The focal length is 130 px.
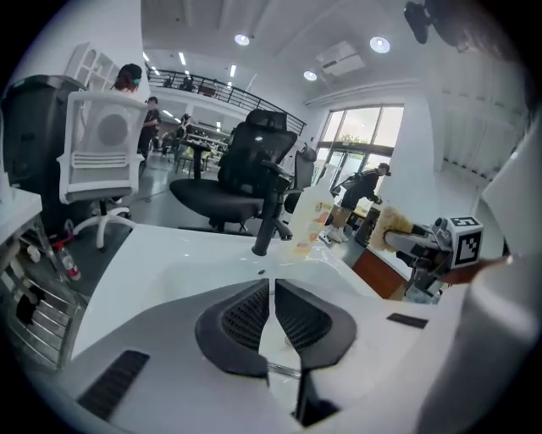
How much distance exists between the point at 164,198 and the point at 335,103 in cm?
659.2

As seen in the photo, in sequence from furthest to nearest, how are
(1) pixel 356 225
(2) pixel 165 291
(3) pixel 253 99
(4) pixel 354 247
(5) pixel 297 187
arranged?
(3) pixel 253 99
(1) pixel 356 225
(4) pixel 354 247
(5) pixel 297 187
(2) pixel 165 291

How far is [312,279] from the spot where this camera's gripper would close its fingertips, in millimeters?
318

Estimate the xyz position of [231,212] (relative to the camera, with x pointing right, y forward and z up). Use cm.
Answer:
(-19.7, 60.2, 2.2)

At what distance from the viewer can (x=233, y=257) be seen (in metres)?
0.328

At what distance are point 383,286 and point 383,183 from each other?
3.227m

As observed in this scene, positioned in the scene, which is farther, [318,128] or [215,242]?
[318,128]

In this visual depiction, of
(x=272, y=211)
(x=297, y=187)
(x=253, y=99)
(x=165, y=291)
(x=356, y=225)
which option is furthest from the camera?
(x=253, y=99)

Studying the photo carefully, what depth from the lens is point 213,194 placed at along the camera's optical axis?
27.73 inches

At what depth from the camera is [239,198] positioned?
75.6 centimetres

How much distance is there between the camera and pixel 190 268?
242mm

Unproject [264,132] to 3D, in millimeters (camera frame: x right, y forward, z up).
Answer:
(-62, 885, 646)

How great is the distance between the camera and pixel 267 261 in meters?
0.357

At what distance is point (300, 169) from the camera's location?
1379mm

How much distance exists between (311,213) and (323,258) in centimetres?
22.9

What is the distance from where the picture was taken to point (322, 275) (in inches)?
15.31

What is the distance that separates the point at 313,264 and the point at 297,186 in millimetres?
1061

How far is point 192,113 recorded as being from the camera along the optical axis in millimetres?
3729

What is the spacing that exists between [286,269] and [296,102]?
7134 mm

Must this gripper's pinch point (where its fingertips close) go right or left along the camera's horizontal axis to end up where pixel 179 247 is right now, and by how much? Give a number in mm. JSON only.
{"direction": "left", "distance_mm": 240}

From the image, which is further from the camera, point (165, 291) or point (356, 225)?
point (356, 225)

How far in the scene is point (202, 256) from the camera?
0.287m

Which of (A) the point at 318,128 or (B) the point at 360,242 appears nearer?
(B) the point at 360,242

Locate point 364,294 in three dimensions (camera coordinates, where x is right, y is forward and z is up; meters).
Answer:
(0.300, 0.331, -0.254)

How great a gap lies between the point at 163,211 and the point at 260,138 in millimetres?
1248

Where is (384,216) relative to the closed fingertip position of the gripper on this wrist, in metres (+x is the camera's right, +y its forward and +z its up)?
(0.187, 0.073, 0.054)

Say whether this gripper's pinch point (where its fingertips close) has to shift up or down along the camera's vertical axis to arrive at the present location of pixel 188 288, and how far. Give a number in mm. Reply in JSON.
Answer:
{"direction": "down", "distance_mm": 82}
